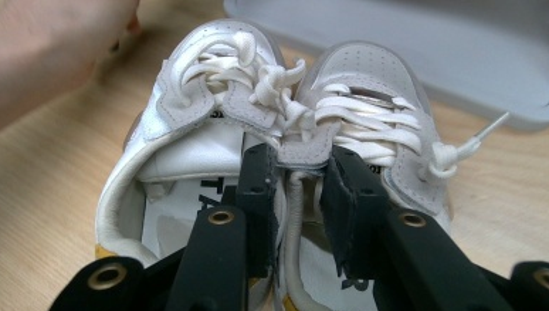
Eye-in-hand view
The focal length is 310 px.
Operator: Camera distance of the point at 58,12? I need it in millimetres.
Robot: About 170 mm.
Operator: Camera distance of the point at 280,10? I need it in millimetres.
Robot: About 234 mm.
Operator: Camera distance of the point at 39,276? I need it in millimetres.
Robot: About 178 mm.
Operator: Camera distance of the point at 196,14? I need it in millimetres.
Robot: About 253 mm.
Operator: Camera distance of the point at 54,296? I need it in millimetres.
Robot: About 173 mm.
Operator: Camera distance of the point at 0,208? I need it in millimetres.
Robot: About 199 mm.
